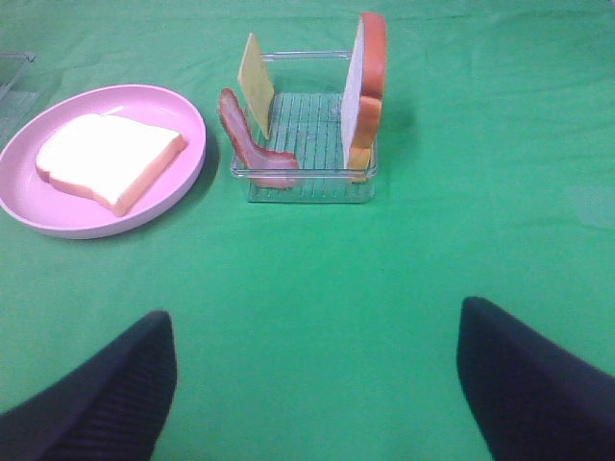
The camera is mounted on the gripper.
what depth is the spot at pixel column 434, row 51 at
Roughly 610 millimeters from the viewpoint.

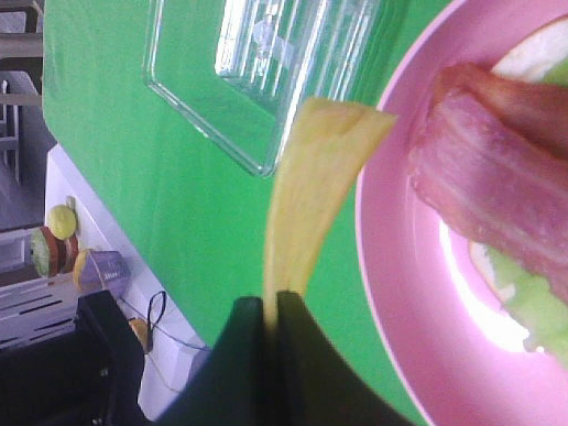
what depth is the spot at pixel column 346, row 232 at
Roughly 300 millimeters from the viewpoint.

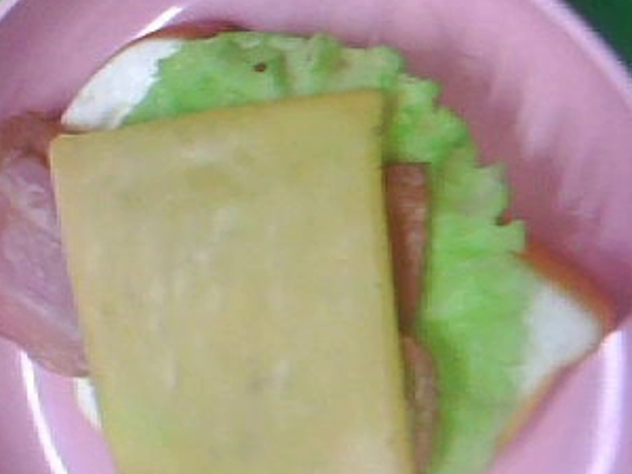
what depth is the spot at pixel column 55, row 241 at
Roughly 257 millimeters from the viewpoint.

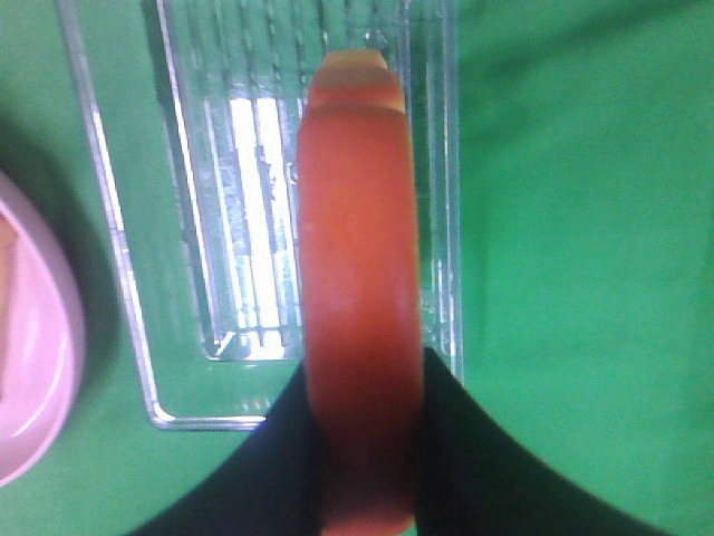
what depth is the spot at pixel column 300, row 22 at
Roughly 229 millimeters from the viewpoint.

